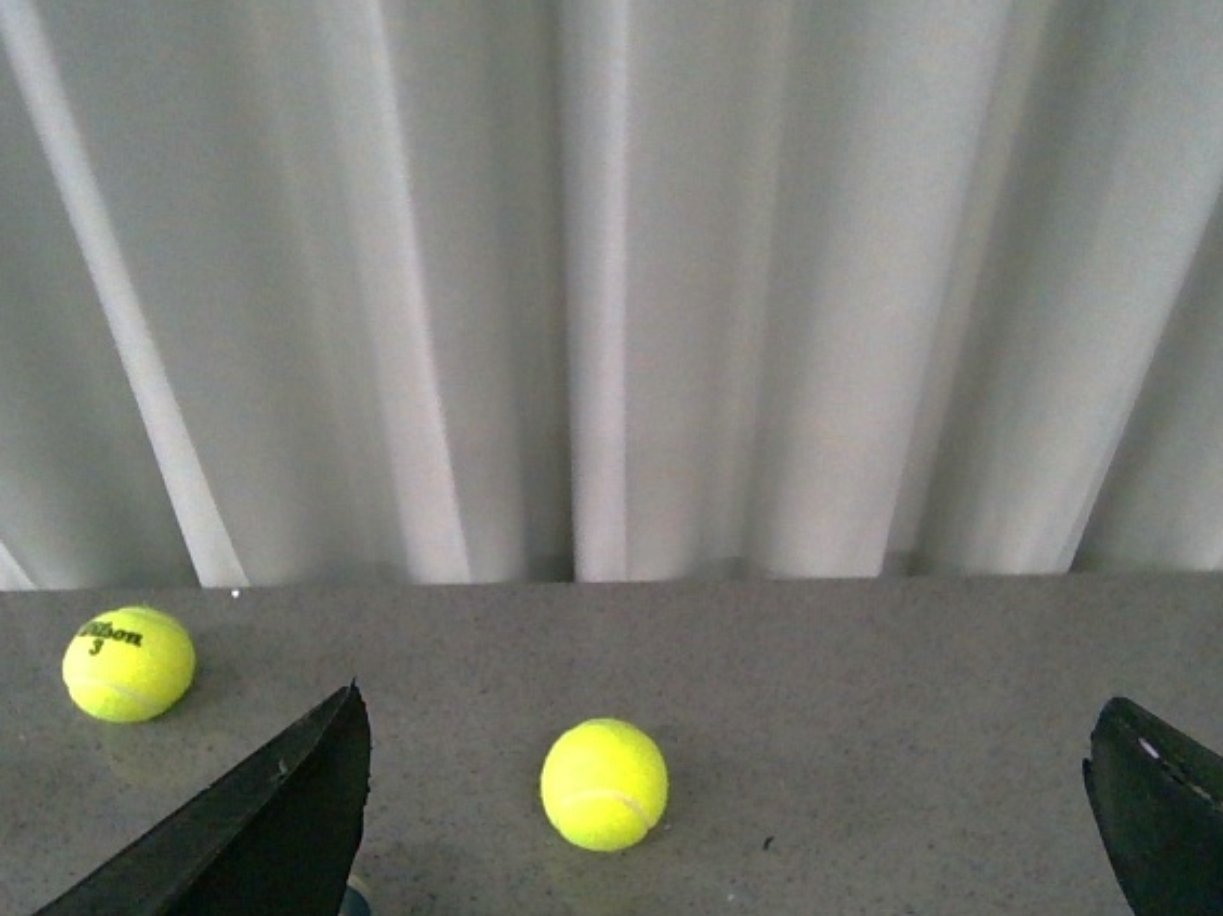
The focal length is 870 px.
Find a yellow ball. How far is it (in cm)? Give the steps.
Position in the image: (605, 782)
Endpoints: (605, 720), (605, 849)
Apparent size = 849 − 720 = 129 px
Real size ≈ 6.4 cm
Distance from the camera = focal length × real size ÷ apparent size = 870 × 6.4 ÷ 129 = 43.2 cm
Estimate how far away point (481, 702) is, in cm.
54.2
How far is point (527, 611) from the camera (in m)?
0.61
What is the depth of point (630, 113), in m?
0.44
